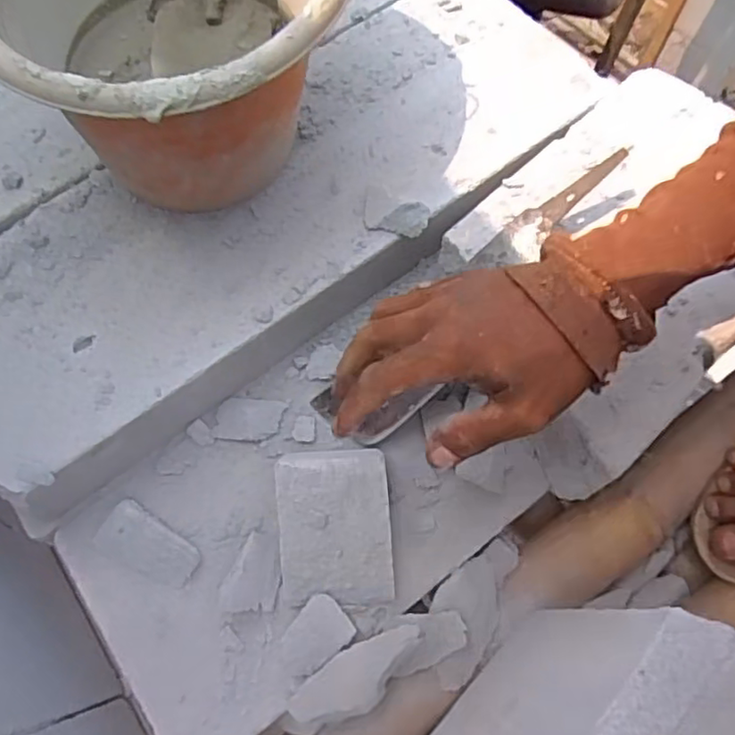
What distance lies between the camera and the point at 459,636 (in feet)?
1.395

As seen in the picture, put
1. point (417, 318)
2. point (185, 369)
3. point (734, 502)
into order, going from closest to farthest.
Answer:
point (417, 318) → point (185, 369) → point (734, 502)

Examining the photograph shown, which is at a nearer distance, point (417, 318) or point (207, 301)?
point (417, 318)

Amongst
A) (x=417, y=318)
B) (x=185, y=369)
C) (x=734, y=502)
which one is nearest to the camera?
(x=417, y=318)

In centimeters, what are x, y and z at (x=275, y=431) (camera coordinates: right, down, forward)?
(-7.3, 4.9, 47.6)

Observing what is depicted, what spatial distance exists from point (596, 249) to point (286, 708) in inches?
13.32

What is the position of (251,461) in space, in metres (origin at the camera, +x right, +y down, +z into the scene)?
(-0.089, 0.072, 0.468)

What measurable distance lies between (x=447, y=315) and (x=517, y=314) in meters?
0.033

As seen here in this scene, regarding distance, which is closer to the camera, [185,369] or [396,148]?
[185,369]

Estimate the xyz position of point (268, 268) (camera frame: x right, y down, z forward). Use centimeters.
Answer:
(-7.5, -7.4, 45.2)

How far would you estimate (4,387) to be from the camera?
0.409 meters

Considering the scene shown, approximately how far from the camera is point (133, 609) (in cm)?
42.7

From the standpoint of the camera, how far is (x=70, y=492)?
451 millimetres

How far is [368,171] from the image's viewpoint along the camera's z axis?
48.7 centimetres

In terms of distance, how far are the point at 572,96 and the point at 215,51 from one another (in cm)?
30.0

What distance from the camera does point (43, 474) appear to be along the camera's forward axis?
1.270 ft

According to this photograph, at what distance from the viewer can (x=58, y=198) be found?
0.465 metres

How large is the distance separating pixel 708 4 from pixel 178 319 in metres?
2.686

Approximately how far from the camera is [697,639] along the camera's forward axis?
0.273 metres

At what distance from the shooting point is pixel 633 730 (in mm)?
256

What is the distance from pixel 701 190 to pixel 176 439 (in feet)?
1.231

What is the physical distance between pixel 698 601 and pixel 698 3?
8.611ft

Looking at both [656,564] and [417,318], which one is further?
[656,564]
